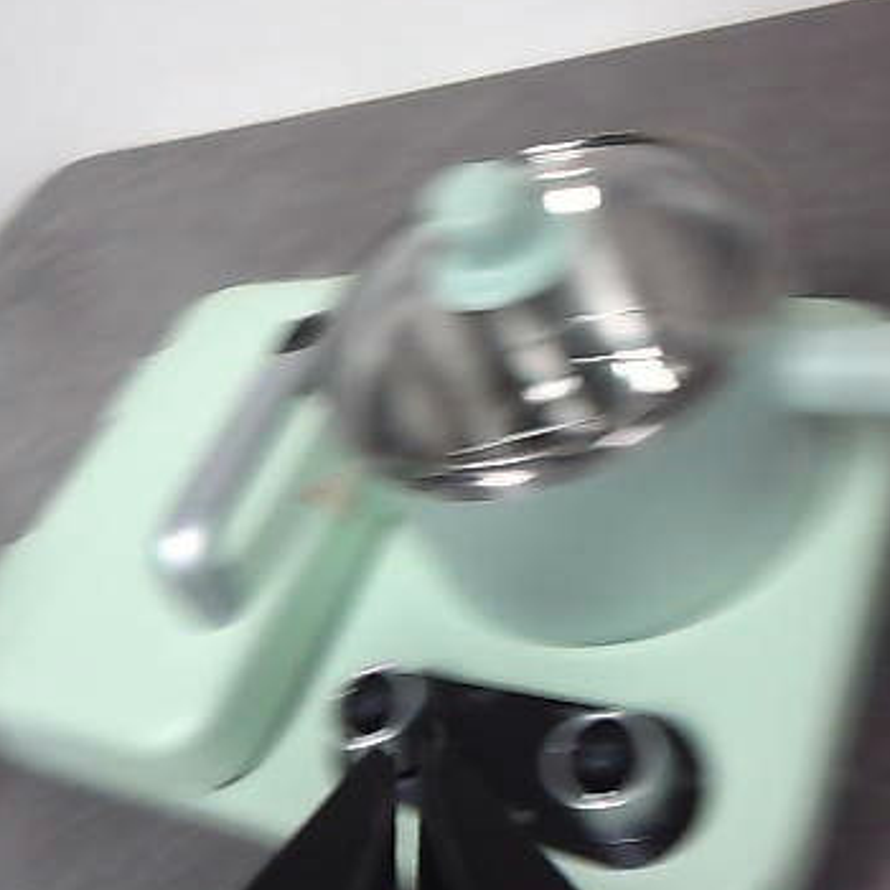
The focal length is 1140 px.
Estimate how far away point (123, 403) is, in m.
0.56
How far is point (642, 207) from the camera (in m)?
0.37
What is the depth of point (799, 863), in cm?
31.7
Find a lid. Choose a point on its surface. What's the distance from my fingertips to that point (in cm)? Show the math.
Where the fingertips would meet: at (410, 785), depth ≈ 12.3 cm
Lid: at (565, 286), depth ≈ 35.3 cm
Ahead = object depth - fingertip depth = 35.3 - 12.3 = 23.0 cm
Right of the fingertips ≈ 4.9 cm
Down from the fingertips ≈ -9.9 cm
Total distance = √(ahead² + right² + down²) = √(23.0² + 4.9² + (-9.9)²) = 25.5 cm
